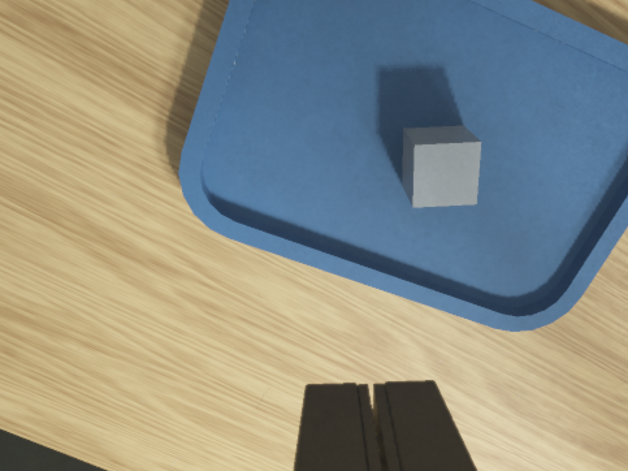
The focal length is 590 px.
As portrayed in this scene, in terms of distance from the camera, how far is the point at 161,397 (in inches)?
11.03

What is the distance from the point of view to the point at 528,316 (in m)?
0.255

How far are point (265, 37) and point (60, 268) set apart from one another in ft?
0.429

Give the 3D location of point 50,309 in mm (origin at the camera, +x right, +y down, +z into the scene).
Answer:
(-116, 32, 259)

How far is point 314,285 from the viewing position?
257mm

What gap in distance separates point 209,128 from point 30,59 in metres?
0.070

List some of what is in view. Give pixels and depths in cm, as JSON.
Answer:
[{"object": "tray", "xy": [390, 63], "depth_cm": 21.6}, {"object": "cube", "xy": [441, 165], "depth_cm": 20.8}]

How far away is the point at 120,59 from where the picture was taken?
21.6 centimetres

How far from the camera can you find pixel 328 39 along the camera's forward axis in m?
0.212

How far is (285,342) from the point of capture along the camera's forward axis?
10.61 inches

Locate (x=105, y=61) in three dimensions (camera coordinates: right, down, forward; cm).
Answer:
(-7.7, -6.4, 21.6)

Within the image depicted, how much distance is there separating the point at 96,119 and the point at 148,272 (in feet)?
0.222

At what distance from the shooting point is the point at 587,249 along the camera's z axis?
246mm

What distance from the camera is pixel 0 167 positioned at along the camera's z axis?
0.759 ft
